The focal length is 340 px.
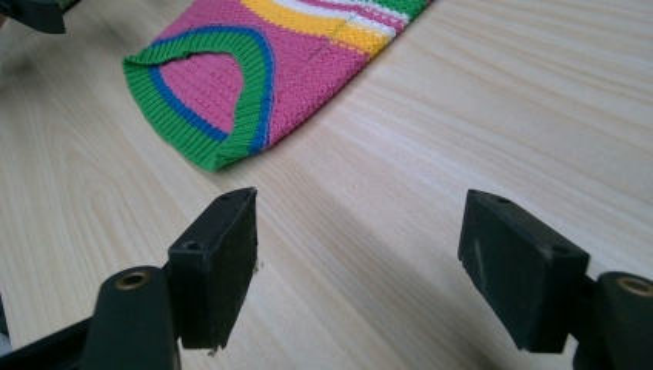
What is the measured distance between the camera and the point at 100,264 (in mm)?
174

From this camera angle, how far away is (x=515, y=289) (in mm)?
72

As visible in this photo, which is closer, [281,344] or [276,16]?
[281,344]

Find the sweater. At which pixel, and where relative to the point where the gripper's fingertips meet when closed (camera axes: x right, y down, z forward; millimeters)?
[254, 85], offset (-49, -62, 76)

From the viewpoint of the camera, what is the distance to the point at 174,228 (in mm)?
169

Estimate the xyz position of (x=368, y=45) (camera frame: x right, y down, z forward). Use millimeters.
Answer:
(22, -73, 174)

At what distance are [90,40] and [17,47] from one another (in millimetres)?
114

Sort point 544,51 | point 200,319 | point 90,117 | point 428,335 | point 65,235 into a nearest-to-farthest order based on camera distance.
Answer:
point 200,319, point 428,335, point 544,51, point 65,235, point 90,117

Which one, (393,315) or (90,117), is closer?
(393,315)

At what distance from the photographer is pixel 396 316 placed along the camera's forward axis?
11.9 cm

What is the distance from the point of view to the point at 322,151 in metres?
0.162

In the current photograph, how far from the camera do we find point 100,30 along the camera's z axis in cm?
30.0

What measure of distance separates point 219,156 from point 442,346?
128 mm

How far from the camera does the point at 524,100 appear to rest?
141 mm

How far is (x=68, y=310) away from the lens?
167 mm

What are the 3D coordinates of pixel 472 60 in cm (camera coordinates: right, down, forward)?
(6.9, -5.9, 15.8)

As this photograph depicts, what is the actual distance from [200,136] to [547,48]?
0.178 meters

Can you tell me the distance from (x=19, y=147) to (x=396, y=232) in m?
0.291
